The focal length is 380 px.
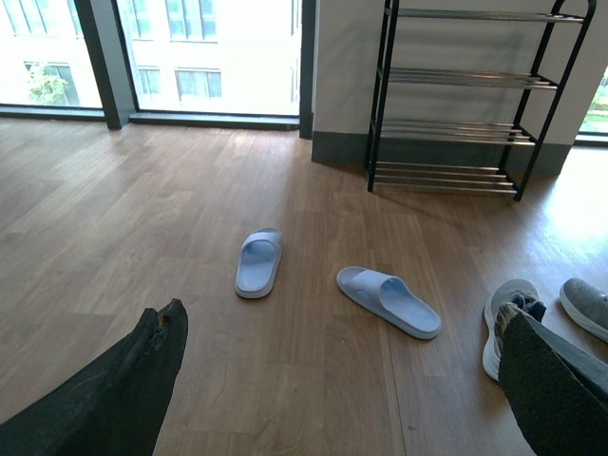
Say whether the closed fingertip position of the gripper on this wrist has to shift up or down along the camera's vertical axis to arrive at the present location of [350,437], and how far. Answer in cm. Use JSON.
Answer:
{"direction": "down", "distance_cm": 28.7}

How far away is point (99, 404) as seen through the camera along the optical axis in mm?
64

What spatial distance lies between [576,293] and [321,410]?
1.951ft

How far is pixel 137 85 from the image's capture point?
6.185ft

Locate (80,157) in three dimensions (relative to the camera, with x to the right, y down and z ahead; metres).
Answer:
(-0.884, -0.301, 1.487)

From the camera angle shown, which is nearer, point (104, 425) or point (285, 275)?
point (104, 425)

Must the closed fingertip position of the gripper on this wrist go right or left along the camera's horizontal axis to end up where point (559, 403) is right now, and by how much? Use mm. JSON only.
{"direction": "right", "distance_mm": 43}

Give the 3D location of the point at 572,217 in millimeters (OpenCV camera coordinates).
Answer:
(793, -48, 1108)

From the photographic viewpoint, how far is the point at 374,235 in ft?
3.327

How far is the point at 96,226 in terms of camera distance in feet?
3.443

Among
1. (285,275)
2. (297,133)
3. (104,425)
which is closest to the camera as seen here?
(104,425)

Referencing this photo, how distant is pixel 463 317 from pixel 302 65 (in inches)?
43.65

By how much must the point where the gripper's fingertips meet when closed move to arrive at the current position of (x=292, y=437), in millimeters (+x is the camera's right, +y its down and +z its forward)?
(-26, 285, 464)

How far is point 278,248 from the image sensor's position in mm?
892

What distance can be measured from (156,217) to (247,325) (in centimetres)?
52.4

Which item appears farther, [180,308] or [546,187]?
[546,187]

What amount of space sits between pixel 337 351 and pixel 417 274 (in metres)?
0.296

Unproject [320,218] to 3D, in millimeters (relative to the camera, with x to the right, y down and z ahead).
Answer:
(48, -41, 1083)

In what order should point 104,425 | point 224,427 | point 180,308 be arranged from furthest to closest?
point 224,427
point 180,308
point 104,425

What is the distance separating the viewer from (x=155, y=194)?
1.220 metres

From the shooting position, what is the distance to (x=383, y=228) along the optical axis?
104.3 cm

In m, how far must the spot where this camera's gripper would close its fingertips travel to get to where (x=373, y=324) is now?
0.679

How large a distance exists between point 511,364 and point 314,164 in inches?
53.87

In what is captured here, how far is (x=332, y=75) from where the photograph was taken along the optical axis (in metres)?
1.284

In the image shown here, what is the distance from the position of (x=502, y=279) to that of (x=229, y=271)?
626mm

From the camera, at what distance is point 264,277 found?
0.812 meters

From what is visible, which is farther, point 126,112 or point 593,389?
point 126,112
